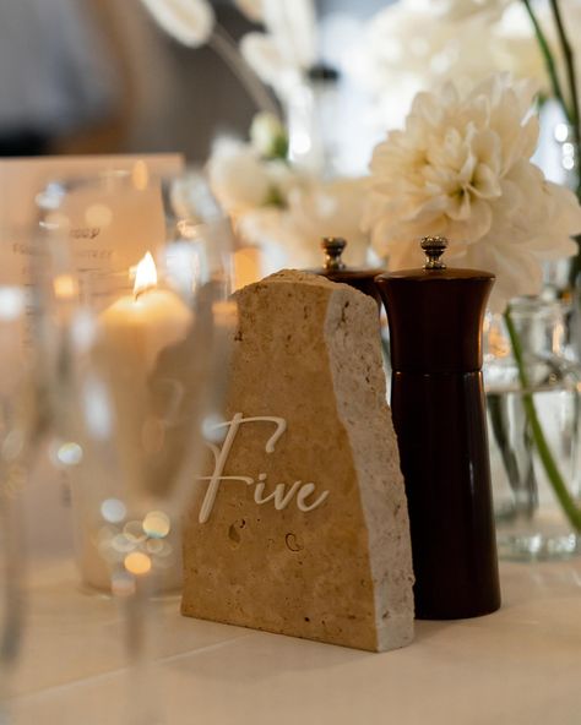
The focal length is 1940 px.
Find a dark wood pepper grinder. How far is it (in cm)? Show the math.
Position in the image: (441, 431)
Opposite edges: (427, 236), (456, 615)
Apparent size = √((456 - 427)² + (615 - 236)²) = 380 px
Physical size ≈ 15.5 cm
Distance from the camera = focal length · physical size / apparent size = 1940 · 15.5 / 380 = 79.1 cm
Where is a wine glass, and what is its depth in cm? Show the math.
Position in the image: (136, 363)
Opposite edges: (136, 172), (136, 720)
Apparent size = 720 - 172 = 548 px
Physical size ≈ 18.1 cm
Distance from the camera = focal length · physical size / apparent size = 1940 · 18.1 / 548 = 64.1 cm
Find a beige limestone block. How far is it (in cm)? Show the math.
Position in the image: (322, 451)
Opposite edges: (304, 274), (311, 638)
Apparent size = √((311 - 304)² + (638 - 274)²) = 364 px
Physical size ≈ 14.4 cm
Distance from the camera = focal length · physical size / apparent size = 1940 · 14.4 / 364 = 76.7 cm
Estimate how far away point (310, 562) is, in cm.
76.4
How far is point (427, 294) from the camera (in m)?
0.78
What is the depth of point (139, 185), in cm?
67.0
